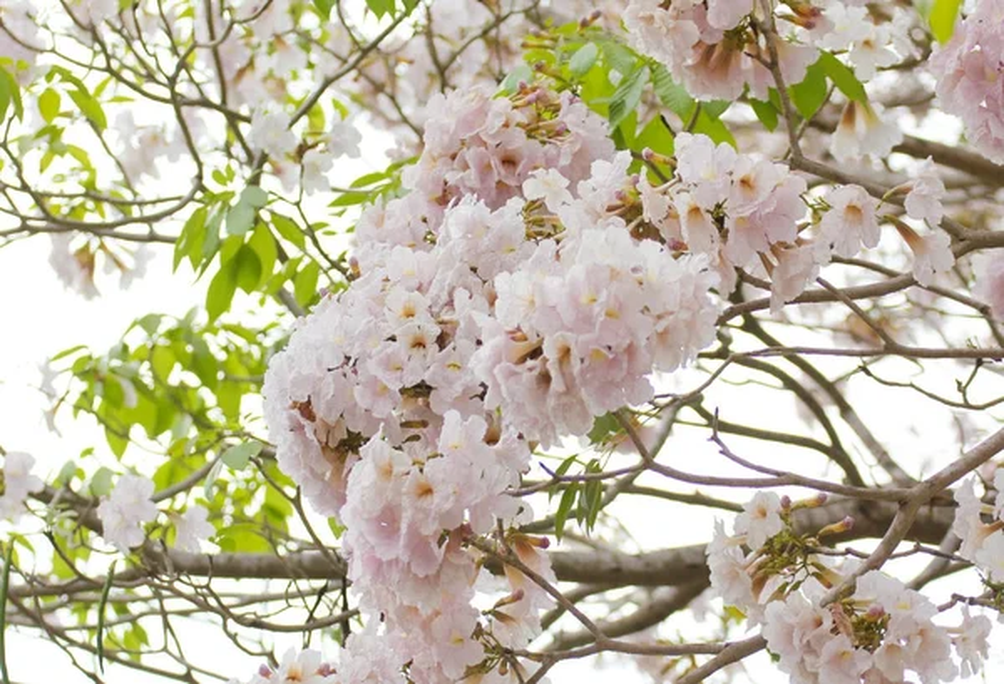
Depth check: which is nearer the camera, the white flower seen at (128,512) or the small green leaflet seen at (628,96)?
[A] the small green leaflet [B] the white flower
A
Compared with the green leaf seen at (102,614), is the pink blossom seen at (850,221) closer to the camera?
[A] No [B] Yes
B
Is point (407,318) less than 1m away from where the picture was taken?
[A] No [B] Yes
A
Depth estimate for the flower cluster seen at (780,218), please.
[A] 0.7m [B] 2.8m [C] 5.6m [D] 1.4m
D
